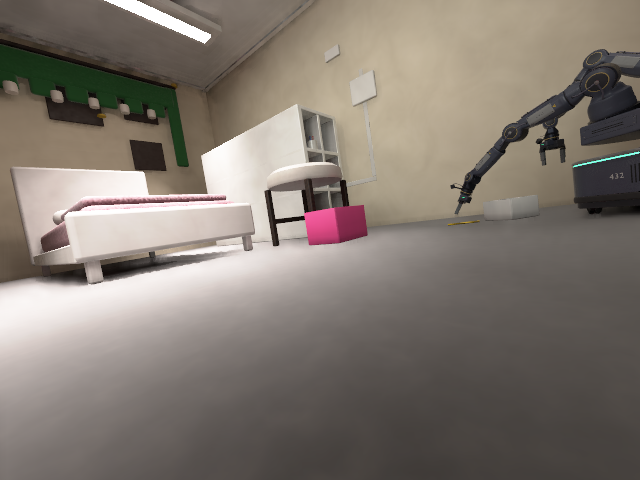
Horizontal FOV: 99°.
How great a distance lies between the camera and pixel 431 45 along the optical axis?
245.4 cm

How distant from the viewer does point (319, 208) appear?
2999 millimetres

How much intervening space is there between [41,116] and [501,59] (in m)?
4.789

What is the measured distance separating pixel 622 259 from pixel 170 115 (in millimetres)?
5000

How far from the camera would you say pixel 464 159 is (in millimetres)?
2425

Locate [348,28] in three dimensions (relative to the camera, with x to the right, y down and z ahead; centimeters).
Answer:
(30.8, -228.4, 292.6)

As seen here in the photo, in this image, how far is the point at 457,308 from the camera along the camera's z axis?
0.397 metres

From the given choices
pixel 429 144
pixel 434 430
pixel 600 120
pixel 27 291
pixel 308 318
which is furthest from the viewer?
pixel 429 144

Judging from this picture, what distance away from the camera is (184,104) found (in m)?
4.449

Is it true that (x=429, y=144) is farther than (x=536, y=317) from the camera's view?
Yes

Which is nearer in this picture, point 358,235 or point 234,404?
point 234,404

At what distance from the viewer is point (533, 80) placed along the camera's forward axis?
2060mm

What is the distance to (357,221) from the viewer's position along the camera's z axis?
183.3 cm

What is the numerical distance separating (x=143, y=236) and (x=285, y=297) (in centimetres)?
135.6

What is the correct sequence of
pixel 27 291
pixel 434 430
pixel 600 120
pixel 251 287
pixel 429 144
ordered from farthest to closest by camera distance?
pixel 429 144 → pixel 27 291 → pixel 600 120 → pixel 251 287 → pixel 434 430

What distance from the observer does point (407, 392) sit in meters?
0.233

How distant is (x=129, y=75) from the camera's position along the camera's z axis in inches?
147.78

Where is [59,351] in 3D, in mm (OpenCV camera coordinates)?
(-447, 191, 465)

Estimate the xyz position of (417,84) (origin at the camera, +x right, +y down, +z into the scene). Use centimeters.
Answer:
(92.7, -147.9, 257.7)

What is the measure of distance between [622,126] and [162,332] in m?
1.662

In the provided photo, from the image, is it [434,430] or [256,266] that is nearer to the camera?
[434,430]

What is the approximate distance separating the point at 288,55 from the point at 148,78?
2236 mm

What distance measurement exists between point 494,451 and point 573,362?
5.46 inches
